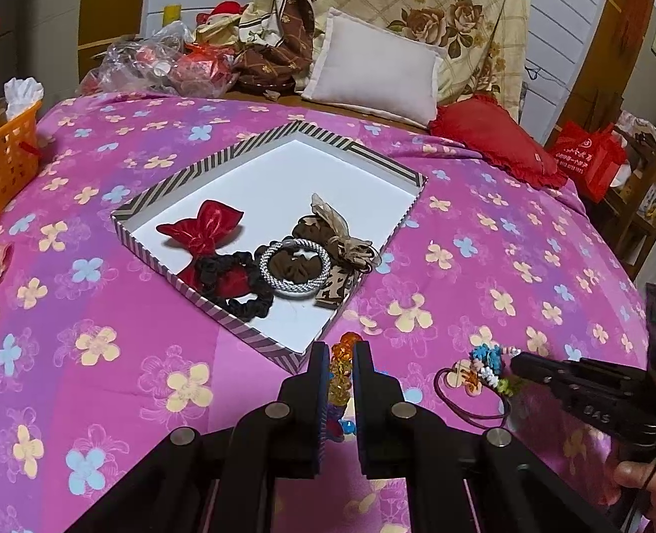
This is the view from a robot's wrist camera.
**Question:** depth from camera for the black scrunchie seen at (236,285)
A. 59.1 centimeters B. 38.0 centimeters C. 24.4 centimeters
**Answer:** C

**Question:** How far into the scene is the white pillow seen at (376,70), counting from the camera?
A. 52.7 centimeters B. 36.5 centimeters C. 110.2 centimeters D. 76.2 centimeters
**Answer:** D

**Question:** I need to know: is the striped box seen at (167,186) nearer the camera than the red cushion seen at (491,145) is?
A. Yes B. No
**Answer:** A

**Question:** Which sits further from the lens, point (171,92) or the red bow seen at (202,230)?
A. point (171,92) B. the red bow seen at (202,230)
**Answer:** A

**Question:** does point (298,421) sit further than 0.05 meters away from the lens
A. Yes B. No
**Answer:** A

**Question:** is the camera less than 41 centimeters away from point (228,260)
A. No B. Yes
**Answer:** B

